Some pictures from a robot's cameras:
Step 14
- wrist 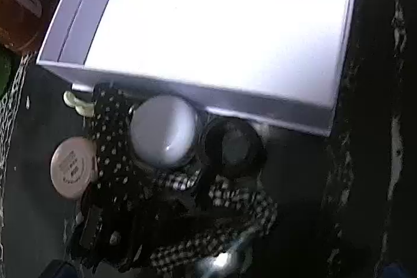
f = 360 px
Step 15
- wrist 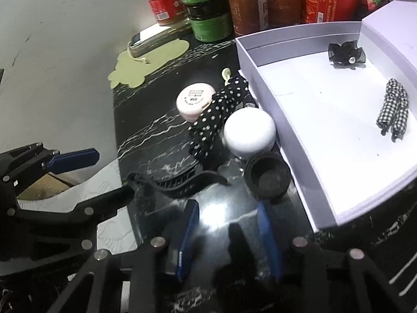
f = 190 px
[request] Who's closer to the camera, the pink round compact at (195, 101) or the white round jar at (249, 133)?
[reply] the white round jar
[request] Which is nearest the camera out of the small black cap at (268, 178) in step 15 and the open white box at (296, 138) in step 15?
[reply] the open white box
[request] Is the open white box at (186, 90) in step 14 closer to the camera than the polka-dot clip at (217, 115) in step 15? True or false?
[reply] false
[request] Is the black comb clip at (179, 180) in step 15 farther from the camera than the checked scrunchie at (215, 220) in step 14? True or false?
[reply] false
